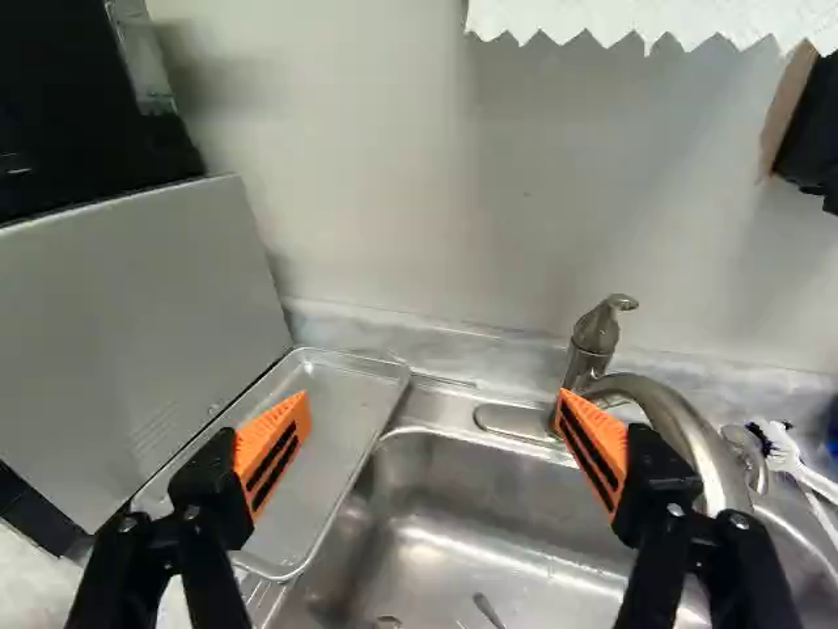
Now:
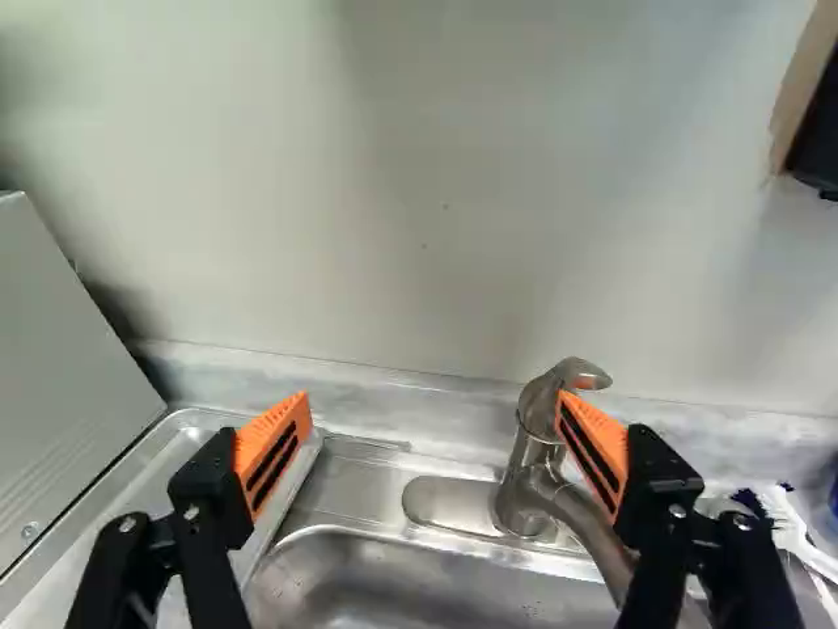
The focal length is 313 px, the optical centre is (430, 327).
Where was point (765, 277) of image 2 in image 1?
[762, 251]
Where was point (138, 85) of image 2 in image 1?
[321, 108]
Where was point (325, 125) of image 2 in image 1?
[448, 138]
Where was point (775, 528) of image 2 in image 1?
[774, 455]
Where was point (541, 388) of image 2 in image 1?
[592, 315]
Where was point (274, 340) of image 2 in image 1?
[377, 297]
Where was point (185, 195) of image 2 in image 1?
[336, 185]
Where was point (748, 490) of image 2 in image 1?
[752, 424]
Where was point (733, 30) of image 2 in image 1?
[732, 81]
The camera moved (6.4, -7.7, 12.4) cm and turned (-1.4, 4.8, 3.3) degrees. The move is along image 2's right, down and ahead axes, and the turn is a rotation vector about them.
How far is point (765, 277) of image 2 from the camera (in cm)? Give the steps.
Same point in image 1: (762, 251)
Lens distortion: too large to triangulate
Depth by eye ~ 26.4 cm
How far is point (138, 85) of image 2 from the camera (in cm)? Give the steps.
Same point in image 1: (321, 108)
Lens distortion: too large to triangulate
Depth by eye ~ 26.5 cm
